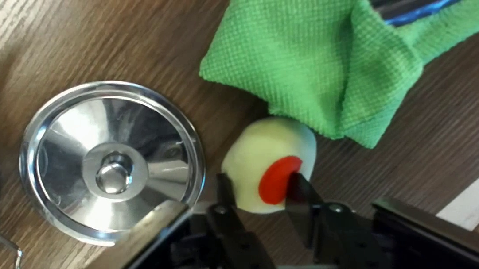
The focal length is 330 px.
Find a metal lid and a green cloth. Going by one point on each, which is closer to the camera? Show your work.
Metal lid: at (112, 159), depth ≈ 18.3 cm
Green cloth: at (311, 53), depth ≈ 14.3 cm
Depths: 14.3 < 18.3
Answer: green cloth
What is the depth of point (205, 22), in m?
0.164
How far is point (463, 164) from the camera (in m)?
0.210
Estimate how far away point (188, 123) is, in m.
0.180
